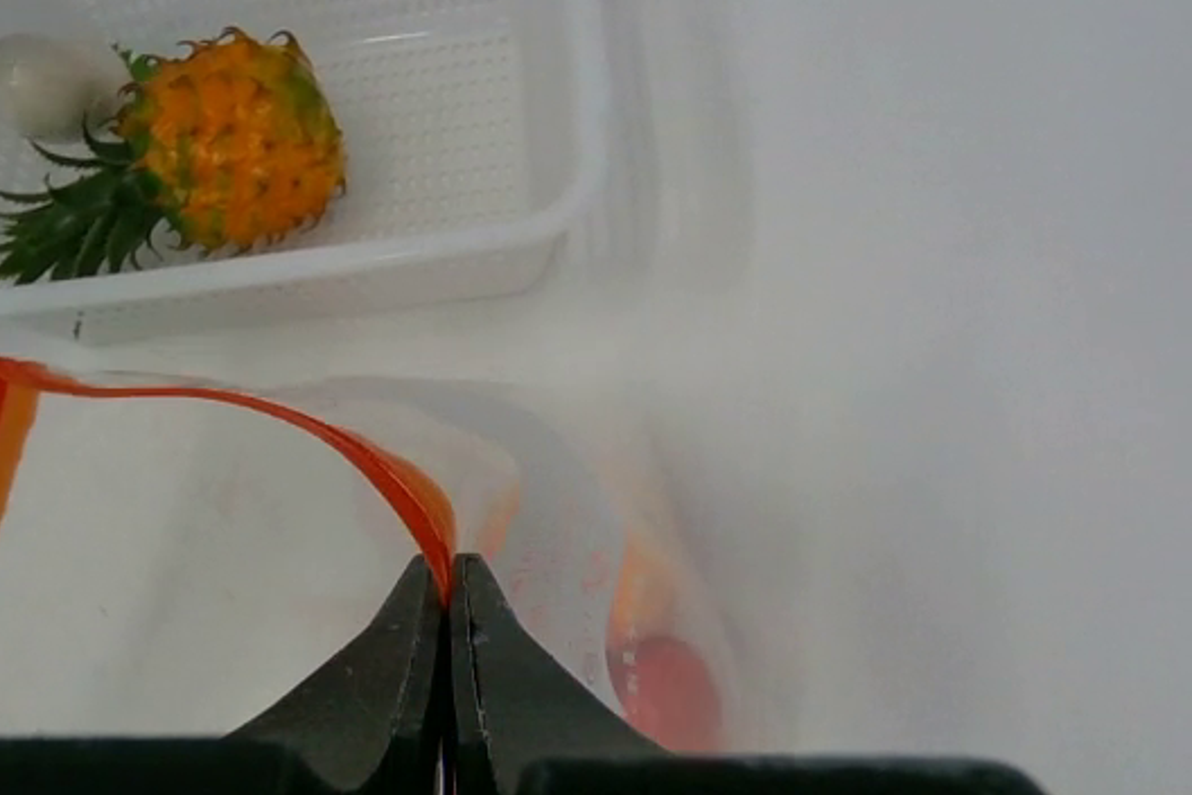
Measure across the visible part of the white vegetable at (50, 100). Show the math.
Actual size ≈ 4.6 cm
Edges: (44, 138), (60, 42)
Size in pixels = √((60 - 44)² + (138 - 42)²) = 97 px
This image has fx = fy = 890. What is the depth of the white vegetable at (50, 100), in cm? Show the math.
Depth = focal length · actual size / size in pixels = 890 · 4.6 / 97 = 42.2 cm
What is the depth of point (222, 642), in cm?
42.3
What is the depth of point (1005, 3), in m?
0.483
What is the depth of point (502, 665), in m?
0.096
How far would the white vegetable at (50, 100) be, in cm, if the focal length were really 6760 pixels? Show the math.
Depth = focal length · actual size / size in pixels = 6760 · 4.6 / 97 = 320.6 cm
